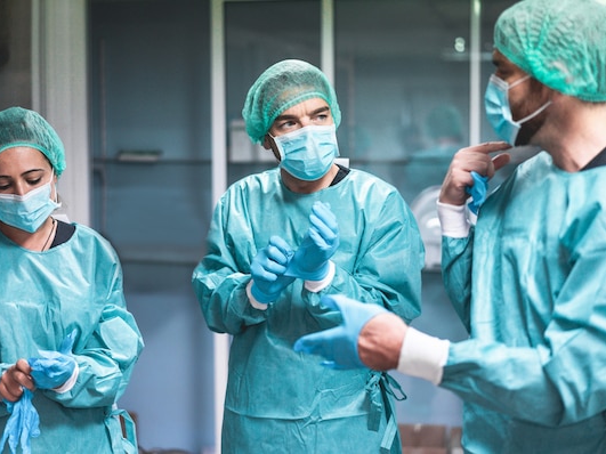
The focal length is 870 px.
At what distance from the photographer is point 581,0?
4.61ft

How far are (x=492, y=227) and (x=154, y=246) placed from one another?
88.6 inches

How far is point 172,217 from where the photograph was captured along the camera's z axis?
11.7 feet

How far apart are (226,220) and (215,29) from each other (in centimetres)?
156

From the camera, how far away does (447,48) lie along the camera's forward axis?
339 cm

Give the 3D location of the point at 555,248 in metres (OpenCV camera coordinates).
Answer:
(0.40, 0.03, 1.39)

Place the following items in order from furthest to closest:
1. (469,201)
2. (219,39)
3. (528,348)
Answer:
1. (219,39)
2. (469,201)
3. (528,348)

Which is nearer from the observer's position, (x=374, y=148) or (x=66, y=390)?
(x=66, y=390)

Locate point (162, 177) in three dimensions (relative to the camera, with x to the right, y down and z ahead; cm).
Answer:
(-57, -20, 355)

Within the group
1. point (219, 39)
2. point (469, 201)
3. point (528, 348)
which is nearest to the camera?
point (528, 348)

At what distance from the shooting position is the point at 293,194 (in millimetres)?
1961

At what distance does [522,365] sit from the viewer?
4.26 feet

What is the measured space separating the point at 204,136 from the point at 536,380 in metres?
2.41

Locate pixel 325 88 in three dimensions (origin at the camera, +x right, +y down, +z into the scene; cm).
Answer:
(5, -31, 197)

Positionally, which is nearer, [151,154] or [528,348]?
[528,348]

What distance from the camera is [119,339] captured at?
6.17 feet

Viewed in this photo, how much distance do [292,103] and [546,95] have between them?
653mm

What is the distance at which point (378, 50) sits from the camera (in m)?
3.43

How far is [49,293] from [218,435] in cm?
184

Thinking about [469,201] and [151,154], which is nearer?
[469,201]

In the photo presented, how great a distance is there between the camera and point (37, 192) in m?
1.83

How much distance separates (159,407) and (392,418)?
192 cm

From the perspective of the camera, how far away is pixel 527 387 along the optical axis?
4.24 ft
